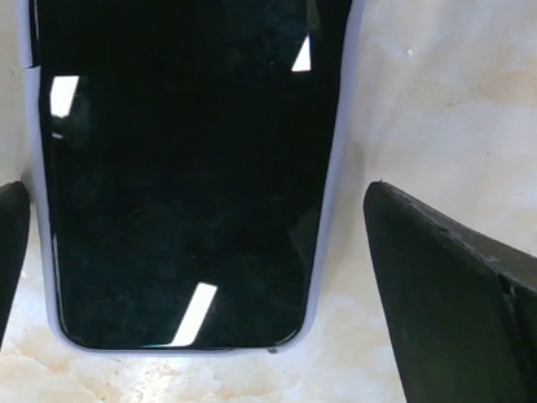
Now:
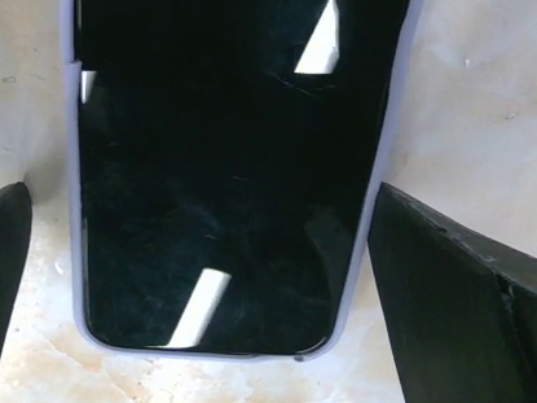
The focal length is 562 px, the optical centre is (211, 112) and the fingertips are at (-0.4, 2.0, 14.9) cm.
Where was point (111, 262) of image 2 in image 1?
[83, 263]
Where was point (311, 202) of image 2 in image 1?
[273, 194]
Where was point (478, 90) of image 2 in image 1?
[420, 78]
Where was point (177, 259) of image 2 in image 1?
[147, 258]
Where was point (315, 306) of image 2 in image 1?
[284, 297]
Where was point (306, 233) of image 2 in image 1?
[284, 230]
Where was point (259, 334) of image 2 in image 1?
[231, 328]
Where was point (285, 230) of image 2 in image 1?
[251, 224]
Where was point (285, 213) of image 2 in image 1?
[249, 206]
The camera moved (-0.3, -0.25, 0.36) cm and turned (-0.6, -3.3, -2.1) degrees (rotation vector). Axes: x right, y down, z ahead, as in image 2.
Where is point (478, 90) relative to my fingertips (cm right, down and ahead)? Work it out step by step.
In image 1: (420, 78)
Lens distortion: small
With the camera's turn undone = (420, 78) rotated by (0.6, 3.3, 2.1) degrees = (459, 80)
Parallax in x = 459 - 478 = -19 px
Pixels from centre = 459 - 211 = 248 px
Depth = (focal length * move right - pixels from centre * move ahead) / parallax = (562 * (-0.3) - 248 * 0.36) / (-19) = (-168.6 - 89.28) / (-19) = -257.88 / (-19) = 13.6 cm
Right of the camera = (x - centre x) * depth / focal length = (478 - 211) * 13.6 / 562 = 6.5 cm
Down from the camera = (y - centre y) * depth / focal length = (90 - 112) * 13.6 / 562 = -0.5 cm
From the fingertips = (right, down, depth) - fingertips = (6.5, -0.5, 13.6) - (-0.4, 2.0, 14.9) = (6.9, -2.5, -1.3) cm
Between the fingers? no
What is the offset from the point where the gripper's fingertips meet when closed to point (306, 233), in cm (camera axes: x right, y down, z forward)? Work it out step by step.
In image 1: (284, 230)
Lens distortion: small
With the camera's turn undone = (284, 230) rotated by (0.6, 3.3, 2.1) degrees = (313, 228)
Parallax in x = 313 - 306 = 7 px, too small to triangulate
Depth by eye: about 14.5 cm
Right of the camera = (x - centre x) * depth / focal length = (306 - 211) * 14.5 / 562 = 2.5 cm
Down from the camera = (y - centre y) * depth / focal length = (233 - 112) * 14.5 / 562 = 3.1 cm
From the fingertips = (right, down, depth) - fingertips = (2.5, 3.1, 14.5) - (-0.4, 2.0, 14.9) = (2.9, 1.1, -0.4) cm
Between the fingers? maybe
